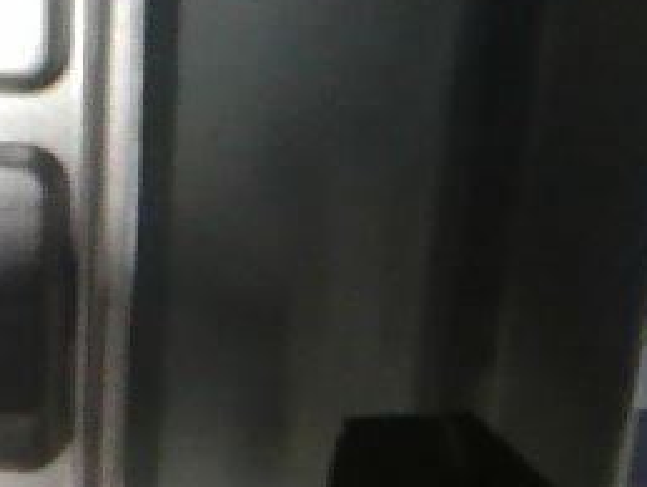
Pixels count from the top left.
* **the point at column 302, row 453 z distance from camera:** 15.2 cm.
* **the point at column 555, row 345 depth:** 14.3 cm.
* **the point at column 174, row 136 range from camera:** 13.6 cm.
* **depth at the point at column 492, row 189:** 14.1 cm.
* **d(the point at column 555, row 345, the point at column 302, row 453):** 3.2 cm.
